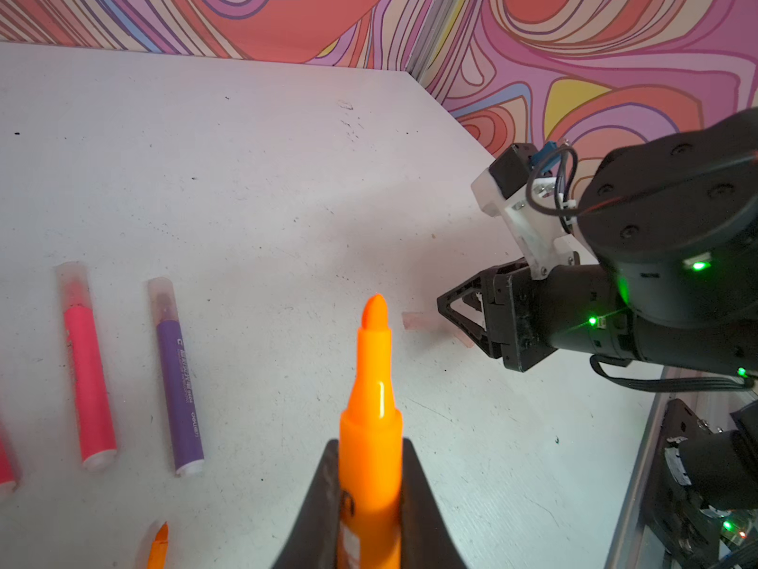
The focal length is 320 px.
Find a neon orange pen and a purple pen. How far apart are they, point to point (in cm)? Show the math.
Neon orange pen: at (373, 394), depth ≈ 7.1 cm
Purple pen: at (177, 374), depth ≈ 21.3 cm
Difference across the image ≈ 13.2 cm
Depth difference = 21.3 - 7.1 = 14.2 cm
Distance = √(difference across the image² + depth difference²) = √(13.2² + 14.2²) = 19.4 cm
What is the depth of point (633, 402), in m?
0.38
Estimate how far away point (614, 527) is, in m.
0.28
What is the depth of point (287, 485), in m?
0.21
